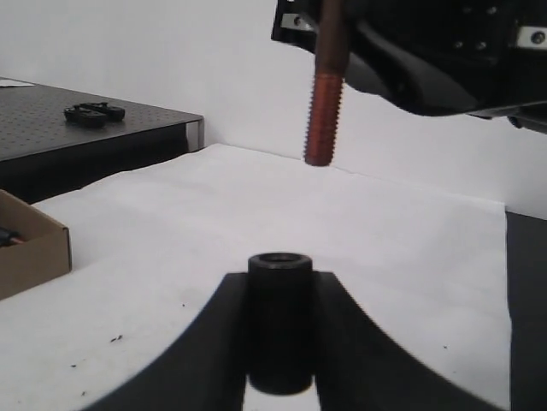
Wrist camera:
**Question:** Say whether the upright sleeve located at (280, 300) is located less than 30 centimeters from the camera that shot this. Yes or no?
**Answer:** yes

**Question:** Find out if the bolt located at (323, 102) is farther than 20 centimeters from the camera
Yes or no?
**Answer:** no

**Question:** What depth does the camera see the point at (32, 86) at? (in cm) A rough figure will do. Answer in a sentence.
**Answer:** Seen from the camera, the point at (32, 86) lies at a depth of 120 centimeters.

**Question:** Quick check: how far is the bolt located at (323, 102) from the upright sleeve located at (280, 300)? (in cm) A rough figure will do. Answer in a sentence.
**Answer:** Going straight from the bolt located at (323, 102) to the upright sleeve located at (280, 300) covers 5 centimeters.

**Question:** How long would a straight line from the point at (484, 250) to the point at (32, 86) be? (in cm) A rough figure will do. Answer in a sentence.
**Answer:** distance from the point at (484, 250) to the point at (32, 86) is roughly 120 centimeters

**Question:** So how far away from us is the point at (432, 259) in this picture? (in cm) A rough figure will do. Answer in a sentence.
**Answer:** The range from the camera to the point at (432, 259) is 52 centimeters.

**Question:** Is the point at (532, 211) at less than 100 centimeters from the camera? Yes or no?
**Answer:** yes

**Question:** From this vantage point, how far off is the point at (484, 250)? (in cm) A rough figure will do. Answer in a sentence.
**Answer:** From where the picture was taken, the point at (484, 250) is about 56 centimeters away.

